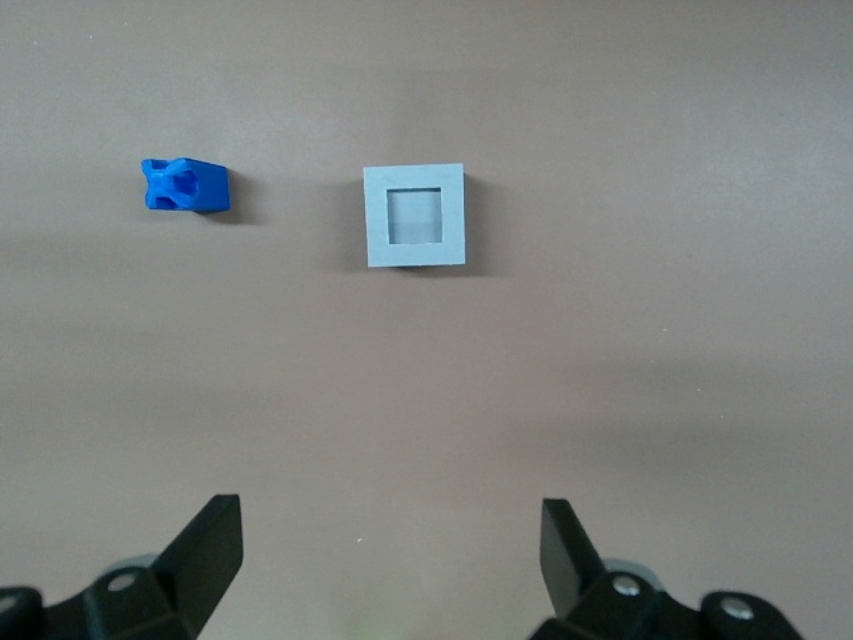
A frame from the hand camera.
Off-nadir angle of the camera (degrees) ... 10
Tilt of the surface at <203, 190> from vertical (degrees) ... 4
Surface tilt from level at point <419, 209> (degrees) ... 5
